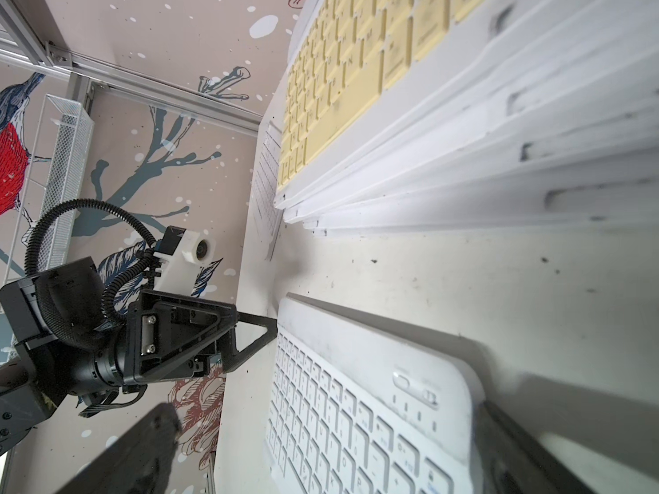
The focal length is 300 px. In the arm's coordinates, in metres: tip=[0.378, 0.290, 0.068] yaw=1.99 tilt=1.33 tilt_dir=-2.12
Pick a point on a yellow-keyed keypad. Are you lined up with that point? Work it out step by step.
Yellow-keyed keypad: at (377, 27)
Spot straight below the gripper: (432, 418)
Gap right in the image ≈ 0.041 m, after correcting for the viewing angle (in raw pixels, the point is left of the landing spot)
Gap up in the image ≈ 0.133 m
Image right, in the arm's axes = (cos(yaw), sin(yaw)) = (cos(1.99), sin(1.99)) = (-0.407, 0.913)
Image up, in the arm's axes = (-sin(yaw), cos(yaw)) = (-0.913, -0.407)
Move = gap right × image right + gap up × image up = 0.041 × (-0.407, 0.913) + 0.133 × (-0.913, -0.407) = (-0.138, -0.017) m
Target = tip + move = (0.378, 0.290) + (-0.138, -0.017) = (0.240, 0.273) m
Distance to move = √((-0.138)² + (-0.017)²) = 0.139 m
Lined up (within 0.02 m)? 0.139 ≥ 0.02, so no
